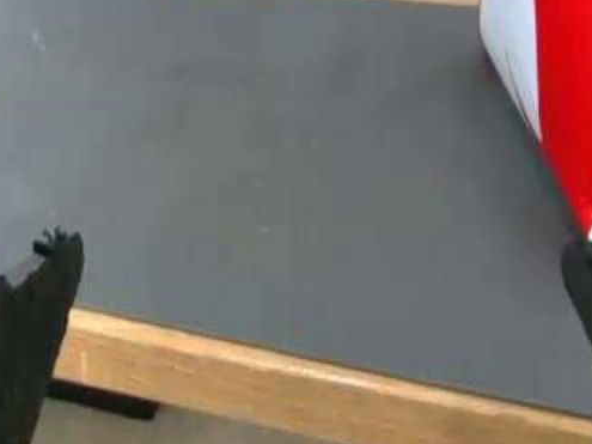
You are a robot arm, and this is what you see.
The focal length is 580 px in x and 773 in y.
hey which is further back, the spot at (372, 163) or the spot at (480, 253)
=> the spot at (372, 163)
Am I right that the spot at (356, 260) is closer to the camera than the spot at (256, 154), or not? (Y/N)
=> Y
How far is the spot at (467, 156) from me, looking through this camera?
=> roughly 360 mm
The spot at (457, 96) — depth?
=> roughly 422 mm
Tell me how far into the scene the spot at (68, 109) sits, measured from the camera.
=> roughly 376 mm
Tell me the distance between the spot at (68, 109) and the spot at (356, 260).
=> roughly 211 mm
